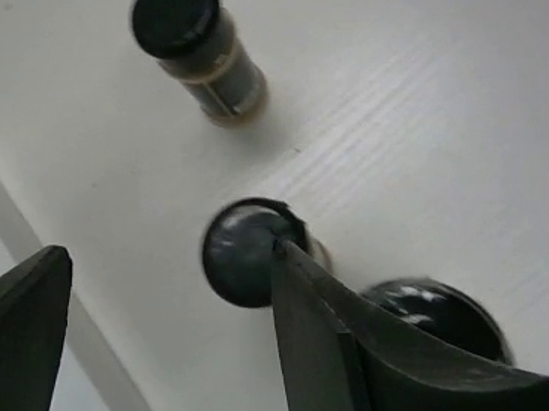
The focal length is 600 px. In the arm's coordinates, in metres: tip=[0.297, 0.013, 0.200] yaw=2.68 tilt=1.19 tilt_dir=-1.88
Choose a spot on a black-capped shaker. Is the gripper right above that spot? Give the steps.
Black-capped shaker: at (248, 251)
Going straight down, the gripper lands at: (246, 285)
Gap right in the picture ≈ 0.001 m
Gap up in the picture ≈ 0.013 m
Picture right, in the arm's axes = (cos(yaw), sin(yaw)) = (cos(2.68), sin(2.68)) = (-0.895, 0.445)
Picture up, in the arm's axes = (-sin(yaw), cos(yaw)) = (-0.445, -0.895)
Move = gap right × picture right + gap up × picture up = 0.001 × (-0.895, 0.445) + 0.013 × (-0.445, -0.895) = (-0.007, -0.011) m
Goal = tip + move = (0.297, 0.013) + (-0.007, -0.011) = (0.290, 0.002) m
Distance to move = √((-0.007)² + (-0.011)²) = 0.013 m
Lined up (within 0.02 m)? 0.013 < 0.02, so yes
